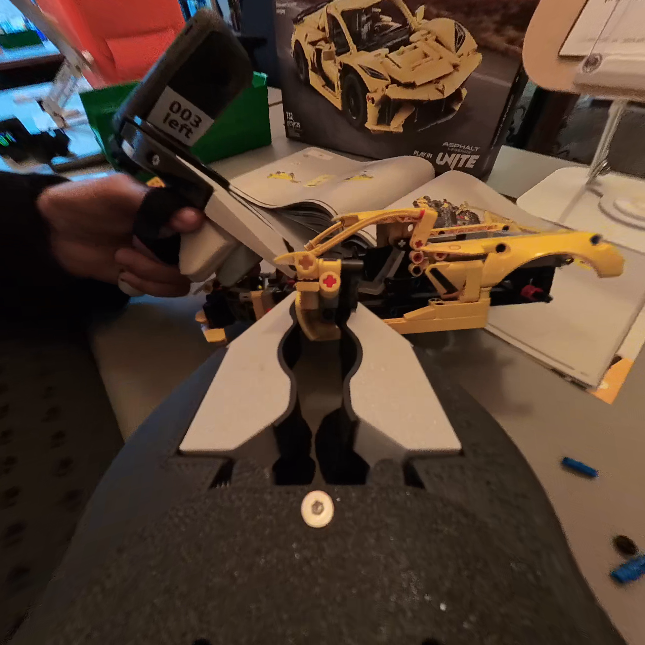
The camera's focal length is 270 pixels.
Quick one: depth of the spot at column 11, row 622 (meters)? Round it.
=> The spot at column 11, row 622 sits about 0.12 meters away.
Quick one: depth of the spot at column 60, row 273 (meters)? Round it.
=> The spot at column 60, row 273 sits about 0.21 meters away.
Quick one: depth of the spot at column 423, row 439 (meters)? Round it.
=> The spot at column 423, row 439 sits about 0.07 meters away.
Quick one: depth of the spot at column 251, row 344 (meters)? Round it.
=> The spot at column 251, row 344 sits about 0.10 meters away.
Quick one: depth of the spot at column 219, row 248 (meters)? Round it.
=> The spot at column 219, row 248 sits about 0.16 meters away.
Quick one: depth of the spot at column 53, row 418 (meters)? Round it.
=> The spot at column 53, row 418 sits about 0.18 meters away.
